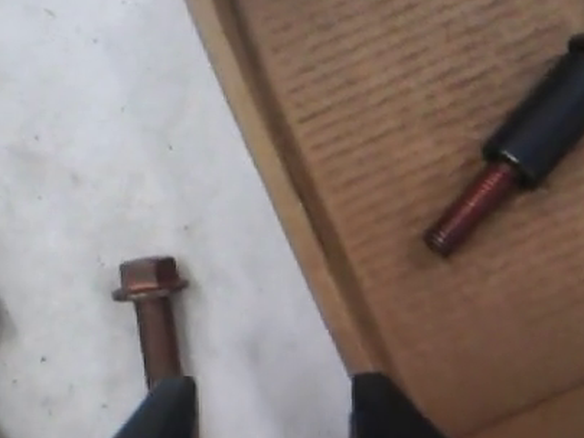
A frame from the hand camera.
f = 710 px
[request] Between the box wall at 267,153 and the bolt at 153,324, what's closest to the camera?
[reply] The box wall.
[request] What is the true 3D distance from the box wall at 267,153 to the bolt at 153,324? I need it in inches.
[reply] Around 2.3 inches.
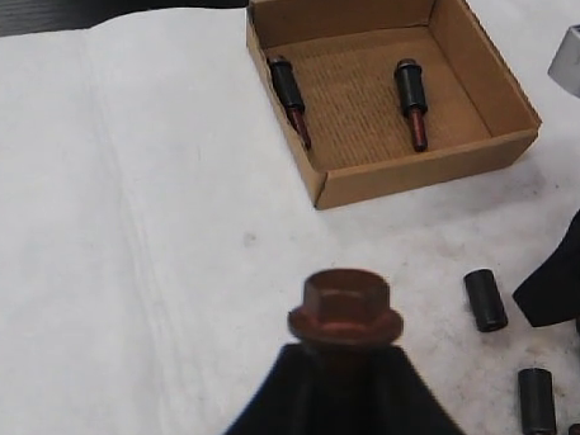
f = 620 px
[request] Between the cardboard box at 480,66 and the bolt at 347,308, what's closest to the camera?
[reply] The bolt.
[request] What is the true 3D distance from the cardboard box at 480,66 to the bolt at 347,308? I need it in inches.
[reply] Around 15.2 inches.
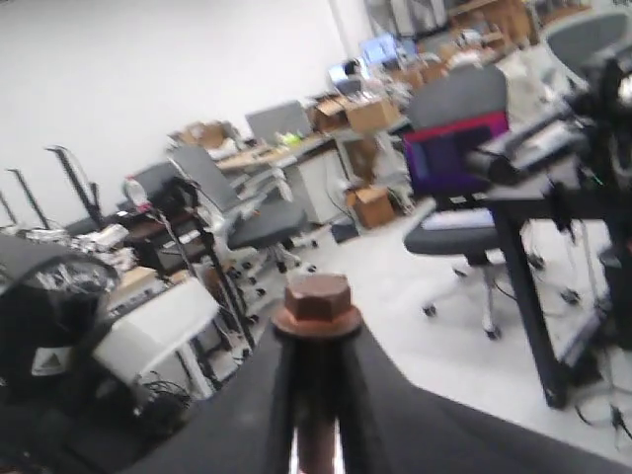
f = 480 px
[request] Between the copper-coloured bolt at 316,298 and pixel 513,45, what's closest to the camera?
[reply] The copper-coloured bolt at 316,298.
[request] What is the true 3D distance from pixel 592,384 to the copper-coloured bolt at 316,298? I need it in inches.
[reply] Around 72.3 inches.
